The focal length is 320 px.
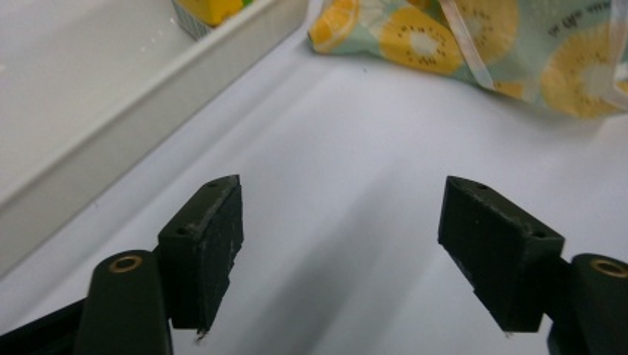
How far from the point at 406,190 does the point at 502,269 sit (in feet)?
0.30

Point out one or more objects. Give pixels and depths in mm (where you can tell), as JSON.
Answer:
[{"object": "carton", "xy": [209, 8]}, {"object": "tray", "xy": [111, 139], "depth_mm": 135}]

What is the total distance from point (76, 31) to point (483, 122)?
248mm

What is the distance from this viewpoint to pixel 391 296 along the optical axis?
5.73 inches

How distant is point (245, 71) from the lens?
18.5cm

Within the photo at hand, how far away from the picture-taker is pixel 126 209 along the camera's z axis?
15.3cm

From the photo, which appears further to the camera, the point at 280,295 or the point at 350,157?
the point at 350,157

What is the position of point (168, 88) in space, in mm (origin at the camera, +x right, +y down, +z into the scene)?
(-64, -40, 141)

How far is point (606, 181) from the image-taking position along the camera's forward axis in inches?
6.86

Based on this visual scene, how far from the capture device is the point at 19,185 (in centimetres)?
11.5

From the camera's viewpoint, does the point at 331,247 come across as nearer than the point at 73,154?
No

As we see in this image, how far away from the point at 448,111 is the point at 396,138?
37mm

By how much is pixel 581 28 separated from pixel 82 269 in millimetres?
249

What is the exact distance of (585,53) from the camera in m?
0.15

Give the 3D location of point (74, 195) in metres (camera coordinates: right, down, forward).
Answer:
(-0.105, 0.008, 0.140)

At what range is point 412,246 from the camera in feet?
0.51

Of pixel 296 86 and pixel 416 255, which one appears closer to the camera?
pixel 416 255

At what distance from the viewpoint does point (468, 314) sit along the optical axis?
145 millimetres
